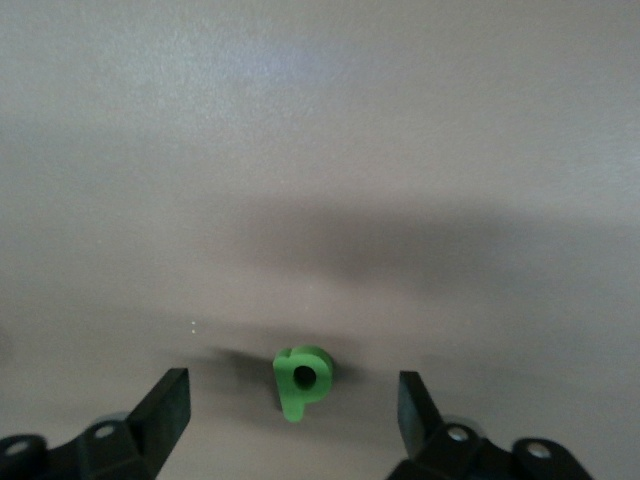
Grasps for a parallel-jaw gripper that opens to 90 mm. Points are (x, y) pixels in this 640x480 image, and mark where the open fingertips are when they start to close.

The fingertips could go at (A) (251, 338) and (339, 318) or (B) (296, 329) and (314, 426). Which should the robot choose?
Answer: B

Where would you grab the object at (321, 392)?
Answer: [[256, 386], [358, 372]]

